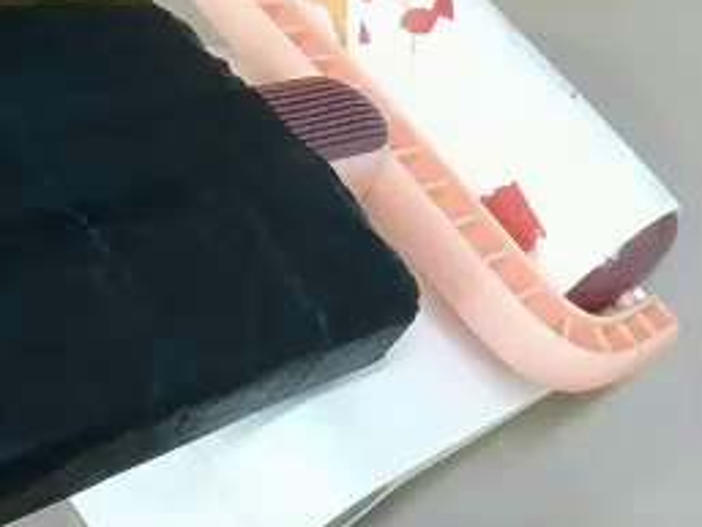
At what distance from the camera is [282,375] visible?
0.445 feet

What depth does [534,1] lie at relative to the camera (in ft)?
0.877

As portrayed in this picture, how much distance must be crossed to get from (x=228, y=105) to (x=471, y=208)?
54mm

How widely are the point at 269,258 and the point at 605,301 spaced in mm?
89

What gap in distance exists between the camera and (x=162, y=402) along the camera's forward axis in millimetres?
118

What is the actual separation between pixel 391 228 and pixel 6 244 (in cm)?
8.8

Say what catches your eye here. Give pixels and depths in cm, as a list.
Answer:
- lint roller (473, 118): 19.9 cm
- black foam block (53, 244): 12.4 cm

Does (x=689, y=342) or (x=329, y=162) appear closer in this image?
(x=329, y=162)

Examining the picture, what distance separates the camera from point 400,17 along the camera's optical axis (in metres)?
0.206

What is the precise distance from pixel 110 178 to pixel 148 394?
36 millimetres

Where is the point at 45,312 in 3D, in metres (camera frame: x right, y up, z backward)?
(-0.037, -0.006, -0.116)

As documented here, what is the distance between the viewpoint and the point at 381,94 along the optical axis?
20.2cm

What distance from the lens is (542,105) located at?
0.658ft

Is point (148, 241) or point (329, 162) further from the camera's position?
point (329, 162)

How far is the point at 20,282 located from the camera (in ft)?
0.384

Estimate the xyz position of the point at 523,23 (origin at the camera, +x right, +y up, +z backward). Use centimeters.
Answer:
(4.8, 6.6, -26.6)

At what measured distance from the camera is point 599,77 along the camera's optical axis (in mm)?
259

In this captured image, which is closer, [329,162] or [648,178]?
[329,162]
